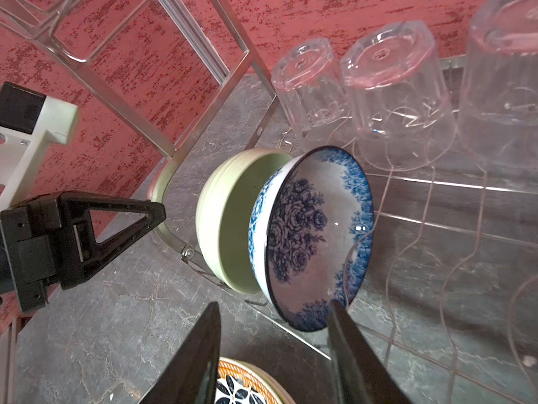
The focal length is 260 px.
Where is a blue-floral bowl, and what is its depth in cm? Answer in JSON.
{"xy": [313, 207], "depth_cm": 21.5}
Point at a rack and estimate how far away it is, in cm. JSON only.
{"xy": [493, 311], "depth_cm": 19.0}
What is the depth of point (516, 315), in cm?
18.3
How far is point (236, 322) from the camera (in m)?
0.29
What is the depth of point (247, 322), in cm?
28.5
